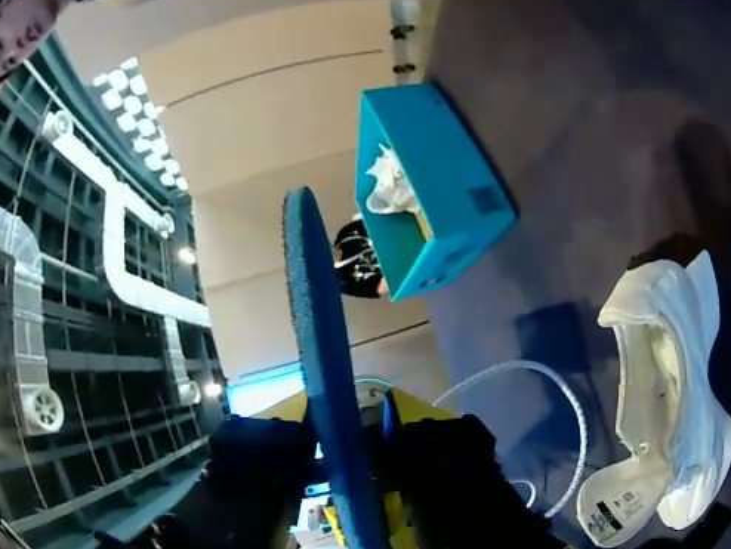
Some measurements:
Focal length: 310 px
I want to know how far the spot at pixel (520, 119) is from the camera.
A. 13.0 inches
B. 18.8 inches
A
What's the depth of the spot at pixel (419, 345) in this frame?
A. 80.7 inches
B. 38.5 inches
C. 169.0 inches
A
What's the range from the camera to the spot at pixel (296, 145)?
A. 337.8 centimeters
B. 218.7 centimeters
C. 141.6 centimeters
B
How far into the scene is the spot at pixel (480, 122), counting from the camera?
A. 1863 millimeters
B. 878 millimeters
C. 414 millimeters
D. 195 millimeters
C
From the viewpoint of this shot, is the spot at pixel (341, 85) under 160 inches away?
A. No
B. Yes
B
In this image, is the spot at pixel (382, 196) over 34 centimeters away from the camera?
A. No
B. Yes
B
